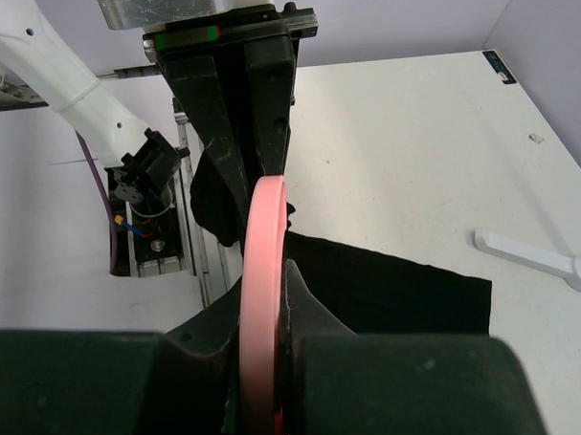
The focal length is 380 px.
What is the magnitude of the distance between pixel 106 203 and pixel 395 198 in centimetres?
47.7

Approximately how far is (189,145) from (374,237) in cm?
36.8

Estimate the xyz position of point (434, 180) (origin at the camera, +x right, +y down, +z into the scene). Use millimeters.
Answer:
(262, -68, 682)

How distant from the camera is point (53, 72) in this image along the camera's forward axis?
392mm

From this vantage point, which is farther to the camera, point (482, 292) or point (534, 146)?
point (534, 146)

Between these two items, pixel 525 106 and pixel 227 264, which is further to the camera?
pixel 525 106

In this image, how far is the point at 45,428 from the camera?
29 millimetres

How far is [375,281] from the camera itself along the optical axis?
0.570m

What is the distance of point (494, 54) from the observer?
884 mm

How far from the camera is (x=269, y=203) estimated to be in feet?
0.306

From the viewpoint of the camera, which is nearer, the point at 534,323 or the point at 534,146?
the point at 534,323

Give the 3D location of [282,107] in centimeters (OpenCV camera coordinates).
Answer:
(-0.4, -5.7, 19.5)

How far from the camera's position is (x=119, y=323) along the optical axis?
1.675ft

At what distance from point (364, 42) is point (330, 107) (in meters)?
0.203

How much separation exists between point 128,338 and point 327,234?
579 mm

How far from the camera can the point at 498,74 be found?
2.779 ft

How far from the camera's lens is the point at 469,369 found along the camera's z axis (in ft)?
0.106

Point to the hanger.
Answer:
(264, 219)
